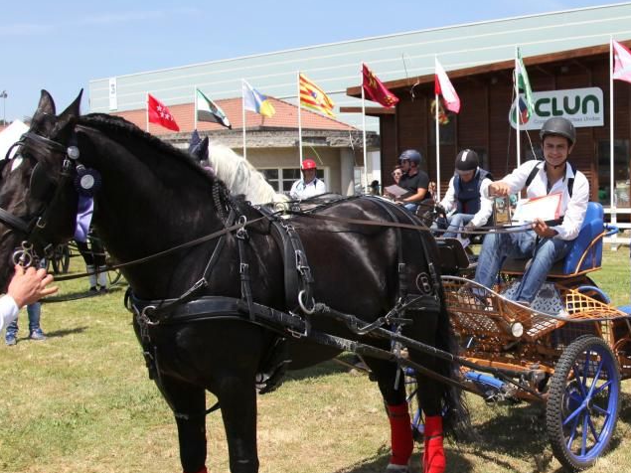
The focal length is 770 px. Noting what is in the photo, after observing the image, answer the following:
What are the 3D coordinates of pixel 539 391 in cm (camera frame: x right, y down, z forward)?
(168, 116, 570)

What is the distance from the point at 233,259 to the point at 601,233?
3067 millimetres

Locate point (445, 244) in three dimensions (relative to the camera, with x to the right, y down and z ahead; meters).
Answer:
(1.06, 0.07, 6.24)

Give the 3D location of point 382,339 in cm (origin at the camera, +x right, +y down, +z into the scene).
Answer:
(43, 66, 492)

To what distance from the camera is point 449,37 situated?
150ft

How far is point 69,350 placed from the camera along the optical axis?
10038 millimetres

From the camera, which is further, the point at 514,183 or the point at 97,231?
the point at 514,183

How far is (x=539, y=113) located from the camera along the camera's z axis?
23.7 metres

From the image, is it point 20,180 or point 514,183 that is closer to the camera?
point 20,180

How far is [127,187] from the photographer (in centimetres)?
376

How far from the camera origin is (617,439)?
19.3 ft

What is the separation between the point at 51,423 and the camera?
6811 millimetres

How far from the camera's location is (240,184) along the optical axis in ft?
21.2

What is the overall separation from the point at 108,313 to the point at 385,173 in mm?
18079

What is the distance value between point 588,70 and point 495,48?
22496mm

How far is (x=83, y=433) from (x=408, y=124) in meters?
22.1

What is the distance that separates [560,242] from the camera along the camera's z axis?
549cm

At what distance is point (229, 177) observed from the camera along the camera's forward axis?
6.37 meters

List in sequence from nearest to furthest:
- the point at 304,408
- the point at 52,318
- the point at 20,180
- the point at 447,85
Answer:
the point at 20,180
the point at 304,408
the point at 52,318
the point at 447,85

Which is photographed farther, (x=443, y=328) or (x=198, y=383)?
(x=443, y=328)

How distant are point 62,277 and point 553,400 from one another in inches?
126

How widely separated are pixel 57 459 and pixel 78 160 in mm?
3337

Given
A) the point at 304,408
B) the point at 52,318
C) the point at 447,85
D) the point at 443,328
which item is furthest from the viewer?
the point at 447,85
